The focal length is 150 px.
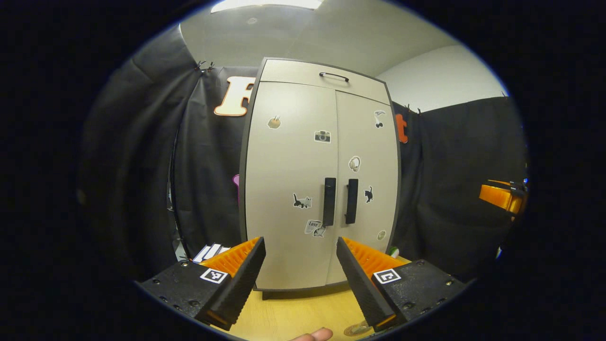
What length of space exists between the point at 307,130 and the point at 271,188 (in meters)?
0.20

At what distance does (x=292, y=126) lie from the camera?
1.264 feet

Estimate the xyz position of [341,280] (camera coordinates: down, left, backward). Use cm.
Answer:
(45.2, -14.7, -41.2)

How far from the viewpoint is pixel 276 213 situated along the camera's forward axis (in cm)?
36.8

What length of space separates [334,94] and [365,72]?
229.3 cm

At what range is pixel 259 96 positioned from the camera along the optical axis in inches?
14.61

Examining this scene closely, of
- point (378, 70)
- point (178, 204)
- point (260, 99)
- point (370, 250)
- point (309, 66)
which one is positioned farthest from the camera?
point (378, 70)

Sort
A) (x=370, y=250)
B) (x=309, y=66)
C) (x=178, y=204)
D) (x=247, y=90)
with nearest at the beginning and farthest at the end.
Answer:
(x=370, y=250), (x=309, y=66), (x=178, y=204), (x=247, y=90)

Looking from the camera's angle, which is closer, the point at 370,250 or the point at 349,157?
the point at 370,250

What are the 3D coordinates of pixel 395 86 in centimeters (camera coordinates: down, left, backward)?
(-150.9, -145.4, -164.9)

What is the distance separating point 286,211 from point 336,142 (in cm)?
25.3

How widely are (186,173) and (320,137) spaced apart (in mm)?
653

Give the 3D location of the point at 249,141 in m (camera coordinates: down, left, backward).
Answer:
(-0.088, 0.132, -0.360)

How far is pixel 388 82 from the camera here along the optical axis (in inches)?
68.54

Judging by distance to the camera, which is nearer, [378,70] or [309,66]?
[309,66]

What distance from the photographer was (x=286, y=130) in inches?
15.00

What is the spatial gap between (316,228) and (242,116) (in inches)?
25.77

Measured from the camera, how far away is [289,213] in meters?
0.38

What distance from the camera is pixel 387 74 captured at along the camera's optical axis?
1.70 metres

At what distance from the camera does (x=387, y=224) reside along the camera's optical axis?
43.8 centimetres

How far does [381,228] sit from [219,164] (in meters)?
0.75

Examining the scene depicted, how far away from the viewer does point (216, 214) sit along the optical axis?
0.65m
